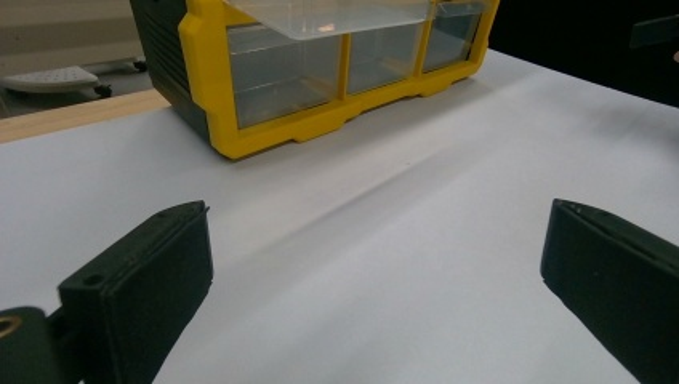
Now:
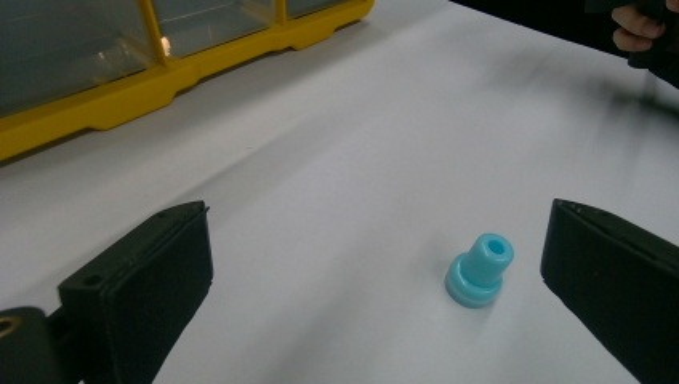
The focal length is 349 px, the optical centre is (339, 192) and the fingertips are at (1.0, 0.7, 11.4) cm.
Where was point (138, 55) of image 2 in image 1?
[320, 92]
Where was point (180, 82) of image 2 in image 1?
[350, 113]
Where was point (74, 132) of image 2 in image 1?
[283, 141]
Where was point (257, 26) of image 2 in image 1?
[397, 77]
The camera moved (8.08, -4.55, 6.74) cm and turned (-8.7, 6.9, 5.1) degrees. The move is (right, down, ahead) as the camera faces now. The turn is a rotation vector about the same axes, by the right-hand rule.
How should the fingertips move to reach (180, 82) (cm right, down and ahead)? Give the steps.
Same point in image 1: (350, 113)
Lens distortion: small
Without the rotation = (350, 113) rotated by (8.7, -6.9, -5.1) degrees = (297, 56)
Disparity in x = 297 - 180 = 117 px
Pixels from centre = 297 - 339 = -42 px
Depth = (focal length * move right - pixels from centre * move ahead) / disparity = (349 * 8.08 - (-42) * 6.74) / 117 = (2819.92 - (-283.08)) / 117 = 3103 / 117 = 26.5 cm
Right of the camera = (x - centre x) * depth / focal length = (180 - 339) * 26.5 / 349 = -12.1 cm
Down from the camera = (y - centre y) * depth / focal length = (82 - 192) * 26.5 / 349 = -8.4 cm
Offset = (right, down, depth) - fingertips = (-12.1, -8.4, 26.5) - (1.0, 0.7, 11.4) = (-13.1, -9.1, 15.1) cm
Would closing now pinch that exact spot? no
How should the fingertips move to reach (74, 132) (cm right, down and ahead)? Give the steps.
Same point in image 1: (283, 141)
Lens distortion: small
Without the rotation = (283, 141) rotated by (8.7, -6.9, -5.1) degrees = (229, 90)
Disparity in x = 229 - 74 = 155 px
Pixels from centre = 229 - 339 = -110 px
Depth = (focal length * move right - pixels from centre * move ahead) / disparity = (349 * 8.08 - (-110) * 6.74) / 155 = (2819.92 - (-741.4)) / 155 = 3561.32 / 155 = 23.0 cm
Right of the camera ≈ -17.7 cm
Down from the camera ≈ -4.0 cm
Offset = (right, down, depth) - fingertips = (-17.7, -4.0, 23.0) - (1.0, 0.7, 11.4) = (-18.7, -4.7, 11.6) cm
Would closing now pinch that exact spot? no
